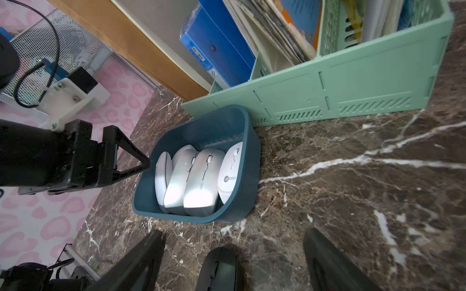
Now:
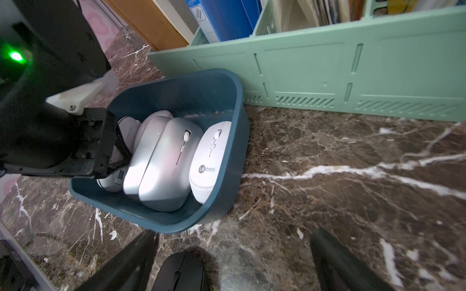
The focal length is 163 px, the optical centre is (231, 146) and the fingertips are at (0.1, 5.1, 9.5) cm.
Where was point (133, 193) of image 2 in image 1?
[176, 206]
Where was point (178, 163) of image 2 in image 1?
[204, 179]
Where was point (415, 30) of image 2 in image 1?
[350, 57]
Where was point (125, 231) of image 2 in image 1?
[172, 242]
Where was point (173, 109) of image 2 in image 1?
[200, 140]
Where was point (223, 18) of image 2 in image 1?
[232, 72]
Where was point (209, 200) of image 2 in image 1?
[230, 199]
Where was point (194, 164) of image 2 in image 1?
[220, 176]
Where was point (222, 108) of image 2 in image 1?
[238, 132]
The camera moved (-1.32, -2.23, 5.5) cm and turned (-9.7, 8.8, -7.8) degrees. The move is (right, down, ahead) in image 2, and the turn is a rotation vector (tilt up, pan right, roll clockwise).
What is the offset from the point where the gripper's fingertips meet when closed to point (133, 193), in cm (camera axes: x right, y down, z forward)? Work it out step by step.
Same point in image 1: (176, 206)
Lens distortion: small, but non-square pixels can throw off triangulation
Depth by eye ≈ 19.3 cm
Right of the camera ≈ -11.6 cm
Down from the camera ≈ 5.2 cm
Offset = (right, down, depth) - fingertips = (-11.6, 5.2, 19.3) - (0.1, 5.1, 9.5) = (-11.7, 0.1, 9.8) cm
Would the fingertips close on that exact spot? no
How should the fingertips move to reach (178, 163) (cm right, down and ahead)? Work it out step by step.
Same point in image 1: (204, 179)
Lens distortion: small, but non-square pixels can throw off triangulation
Depth by eye ≈ 19.4 cm
Right of the camera = (x - centre x) × depth / focal length = (178 - 231) × 19.4 / 163 = -6.3 cm
Down from the camera = (y - centre y) × depth / focal length = (163 - 146) × 19.4 / 163 = 2.0 cm
Offset = (right, down, depth) - fingertips = (-6.3, 2.0, 19.4) - (0.1, 5.1, 9.5) = (-6.4, -3.1, 9.9) cm
Would the fingertips close on that exact spot? no
